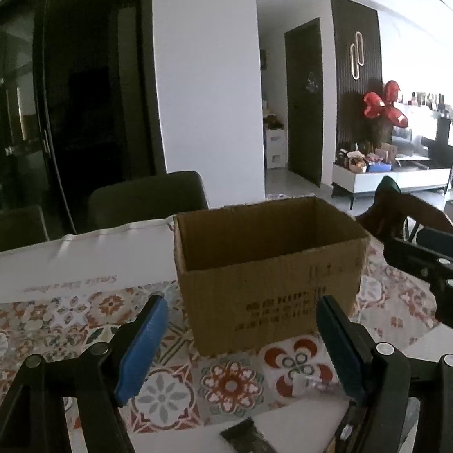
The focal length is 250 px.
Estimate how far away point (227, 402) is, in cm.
25.3
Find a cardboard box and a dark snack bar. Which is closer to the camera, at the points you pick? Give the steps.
Cardboard box: pixel (255, 268), depth: about 25.0 cm
Dark snack bar: pixel (245, 445), depth: about 19.5 cm
Depths: 19.5 < 25.0
Closer to the camera: dark snack bar
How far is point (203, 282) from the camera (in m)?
0.24
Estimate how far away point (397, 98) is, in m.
2.17
